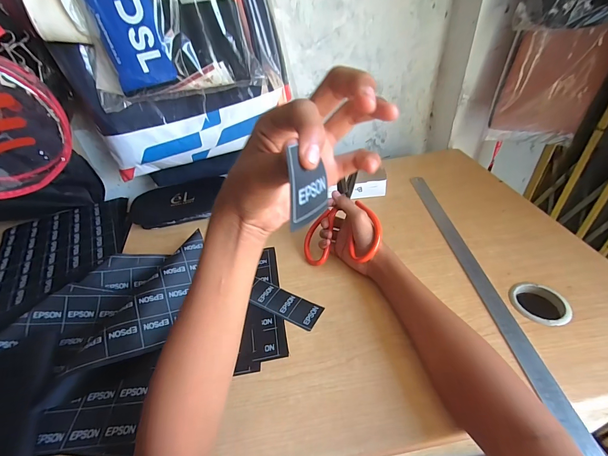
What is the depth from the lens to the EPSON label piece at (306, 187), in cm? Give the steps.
Edge pixels: (296, 143), (301, 228)
True size parallel to the image plane ≈ 4.8 cm
Size in pixels = √((301 − 296)² + (228 − 143)²) = 85 px
Focal length ≈ 300 px
Depth = focal length × true size / size in pixels = 300 × 4.8 / 85 = 16.9 cm
